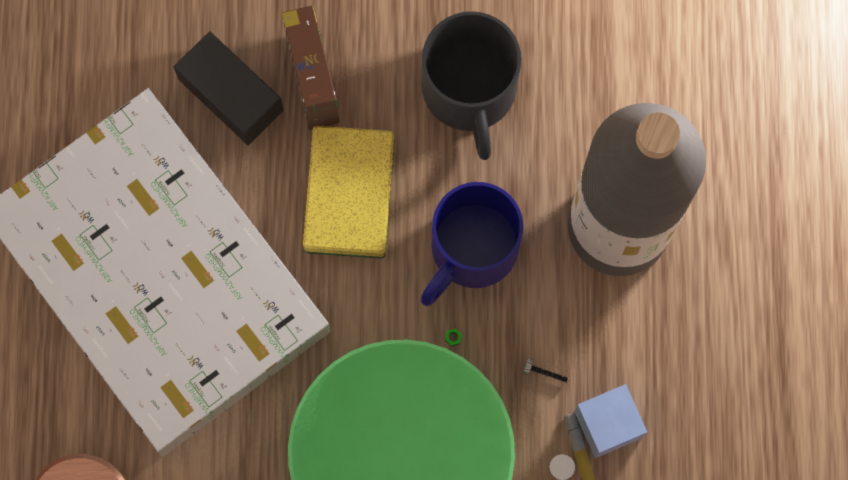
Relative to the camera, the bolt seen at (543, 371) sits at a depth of 1.8m.
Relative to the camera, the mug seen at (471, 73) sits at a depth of 1.9m.
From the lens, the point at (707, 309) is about 1.8m away.
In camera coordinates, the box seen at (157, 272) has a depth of 1.8m.
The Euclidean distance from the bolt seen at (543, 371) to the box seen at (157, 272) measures 0.3m.
